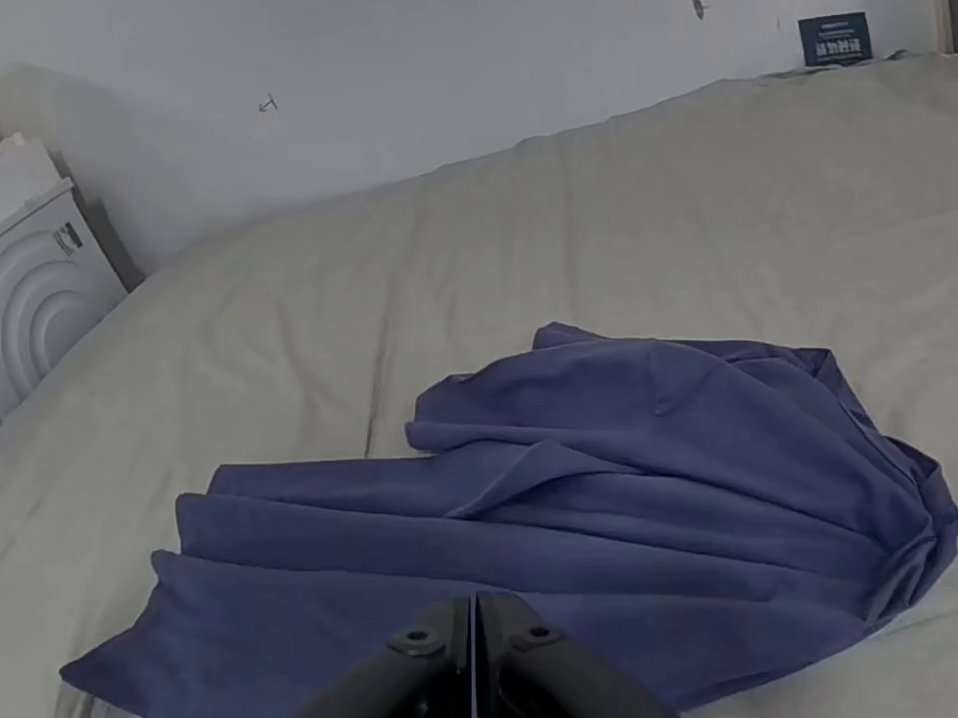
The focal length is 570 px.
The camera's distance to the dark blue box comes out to 96.5 cm.
